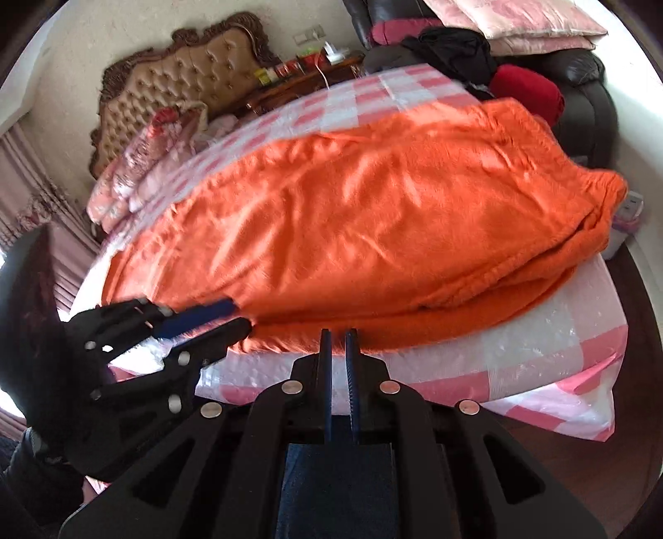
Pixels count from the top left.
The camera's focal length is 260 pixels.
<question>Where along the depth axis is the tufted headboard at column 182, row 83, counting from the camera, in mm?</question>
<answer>1053</answer>
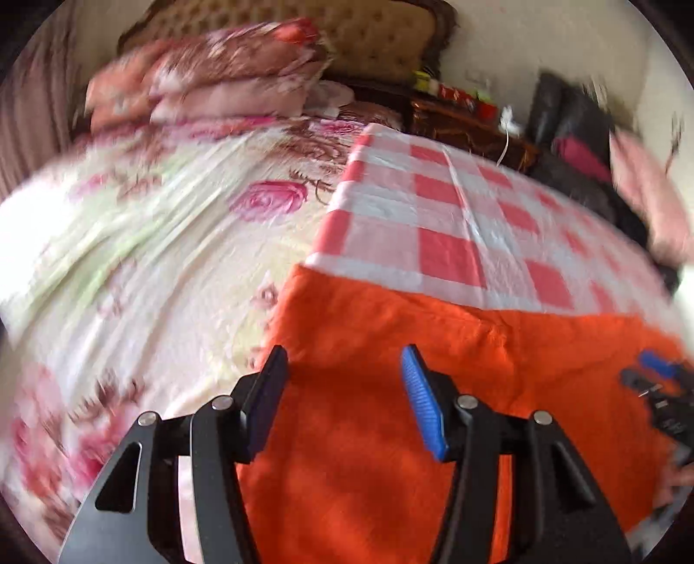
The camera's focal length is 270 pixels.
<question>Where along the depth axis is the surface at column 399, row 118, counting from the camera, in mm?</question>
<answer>952</answer>
